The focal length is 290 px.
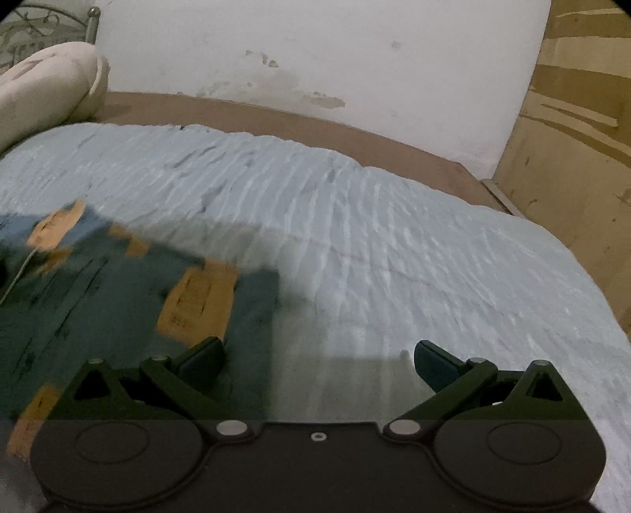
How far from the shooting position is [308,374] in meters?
0.147

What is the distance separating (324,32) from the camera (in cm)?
91.7

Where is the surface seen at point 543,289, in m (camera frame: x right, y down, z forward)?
(0.276, 0.020, 0.286)

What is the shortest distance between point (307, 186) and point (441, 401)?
298 mm

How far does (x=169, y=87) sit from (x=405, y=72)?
1.121 m

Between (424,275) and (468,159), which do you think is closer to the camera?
(424,275)

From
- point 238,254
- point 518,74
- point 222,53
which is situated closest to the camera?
point 238,254

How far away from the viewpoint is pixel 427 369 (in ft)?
0.391

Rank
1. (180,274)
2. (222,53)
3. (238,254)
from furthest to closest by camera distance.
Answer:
(222,53) → (238,254) → (180,274)

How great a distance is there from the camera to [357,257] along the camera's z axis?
0.805 ft

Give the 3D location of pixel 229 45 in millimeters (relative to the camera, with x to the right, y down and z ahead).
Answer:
(-404, -1020, 983)

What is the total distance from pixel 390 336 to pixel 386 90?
3.880ft

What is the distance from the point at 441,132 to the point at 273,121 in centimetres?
71.0

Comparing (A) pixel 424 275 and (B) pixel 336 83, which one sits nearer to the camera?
(A) pixel 424 275

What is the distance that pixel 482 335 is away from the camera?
20.5 cm

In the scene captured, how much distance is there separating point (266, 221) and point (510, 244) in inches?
13.10

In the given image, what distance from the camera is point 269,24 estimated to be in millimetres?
913

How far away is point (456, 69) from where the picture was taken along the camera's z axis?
0.904 metres

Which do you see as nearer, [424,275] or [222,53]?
[424,275]

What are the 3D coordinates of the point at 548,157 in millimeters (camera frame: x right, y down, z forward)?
(778, -391, 719)

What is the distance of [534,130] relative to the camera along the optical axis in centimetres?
81.1

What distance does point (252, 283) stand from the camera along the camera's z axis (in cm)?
18.7

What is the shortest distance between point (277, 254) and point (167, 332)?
10.6 cm
